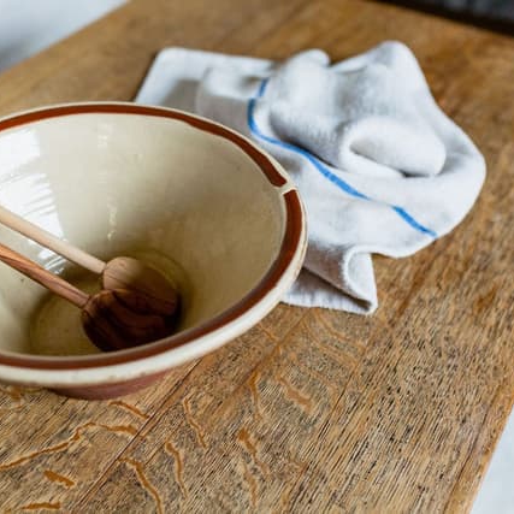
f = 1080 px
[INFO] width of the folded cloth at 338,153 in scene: 27.6 cm
